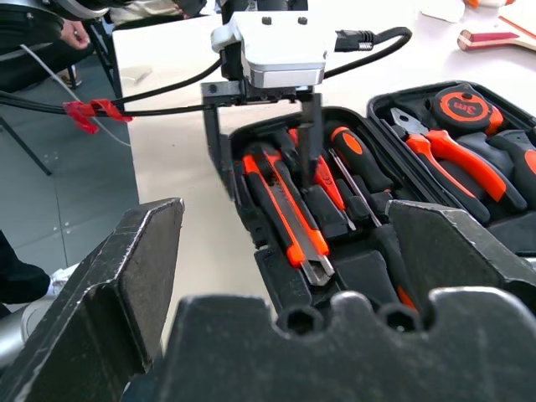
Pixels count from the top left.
**To pick up the screwdriver @ x=348, y=146, how wide is it across?**
2.2 cm

